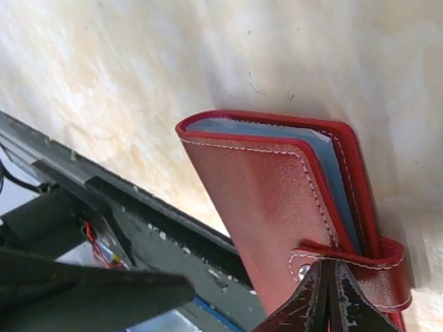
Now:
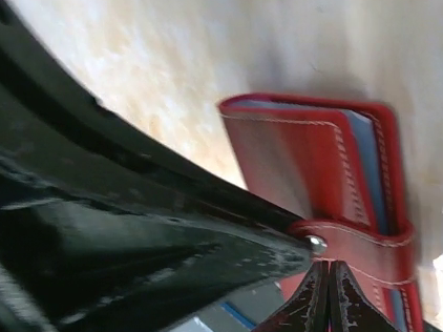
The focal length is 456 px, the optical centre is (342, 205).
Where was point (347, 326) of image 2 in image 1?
on the gripper
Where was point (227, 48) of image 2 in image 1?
[180, 77]
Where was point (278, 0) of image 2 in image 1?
[212, 27]
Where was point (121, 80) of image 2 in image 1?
[100, 113]
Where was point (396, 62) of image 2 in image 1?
[325, 79]
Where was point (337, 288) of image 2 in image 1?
on the gripper
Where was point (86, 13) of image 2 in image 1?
[59, 52]
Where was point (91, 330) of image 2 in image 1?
out of view
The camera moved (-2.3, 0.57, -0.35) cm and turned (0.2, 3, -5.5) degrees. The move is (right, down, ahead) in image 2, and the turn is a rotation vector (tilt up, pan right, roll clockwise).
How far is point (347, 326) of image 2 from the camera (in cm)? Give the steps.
Same point in image 1: it moves with the camera, so can't triangulate
Depth: about 9.0 cm
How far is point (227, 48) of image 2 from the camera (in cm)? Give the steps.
Same point in image 1: (180, 77)
Lens distortion: small
With the camera's turn undone = (180, 77) rotated by (-0.2, -3, 5.5) degrees = (166, 60)
Disparity in x = 166 - 227 = -61 px
Pixels from centre = 166 - 342 = -176 px
Depth = (focal length * move right - pixels from centre * move ahead) / disparity = (456 * (-2.3) - (-176) * (-0.35)) / (-61) = (-1048.8 - 61.6) / (-61) = -1110.4 / (-61) = 18.2 cm
